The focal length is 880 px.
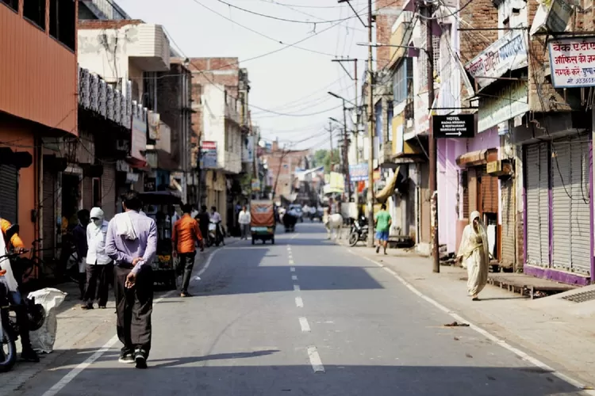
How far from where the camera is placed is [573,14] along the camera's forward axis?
16.7 meters

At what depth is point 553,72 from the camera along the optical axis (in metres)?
15.5

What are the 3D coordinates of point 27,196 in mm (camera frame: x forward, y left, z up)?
(21844, 6730, 49)

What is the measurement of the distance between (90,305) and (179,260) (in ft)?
19.1

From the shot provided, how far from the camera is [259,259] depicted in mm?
32562

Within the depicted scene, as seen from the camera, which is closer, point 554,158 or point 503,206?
point 554,158

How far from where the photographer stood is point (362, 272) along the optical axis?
26.1 meters

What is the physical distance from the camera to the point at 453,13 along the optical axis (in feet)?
87.7

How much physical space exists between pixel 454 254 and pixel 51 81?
16.1 meters

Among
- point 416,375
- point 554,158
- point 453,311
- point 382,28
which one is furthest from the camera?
point 382,28

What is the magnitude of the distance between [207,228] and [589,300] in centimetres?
2952

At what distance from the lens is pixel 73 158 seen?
25.9 m

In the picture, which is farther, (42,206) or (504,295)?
(42,206)

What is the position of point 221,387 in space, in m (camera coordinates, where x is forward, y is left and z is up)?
(9.05, 0.78, -1.96)

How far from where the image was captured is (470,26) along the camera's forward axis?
2752 cm

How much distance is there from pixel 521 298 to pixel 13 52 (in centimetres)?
1163

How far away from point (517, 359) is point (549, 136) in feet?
33.0

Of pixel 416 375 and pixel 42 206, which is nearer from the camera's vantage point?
pixel 416 375

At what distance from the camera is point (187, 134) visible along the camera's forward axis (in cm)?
5175

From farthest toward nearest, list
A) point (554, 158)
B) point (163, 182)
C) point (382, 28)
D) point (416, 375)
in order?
point (382, 28) → point (163, 182) → point (554, 158) → point (416, 375)

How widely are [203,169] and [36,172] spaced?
3840cm

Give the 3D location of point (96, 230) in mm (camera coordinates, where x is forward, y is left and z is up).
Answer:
(16703, 3831, -627)

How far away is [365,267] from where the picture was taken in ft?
92.6
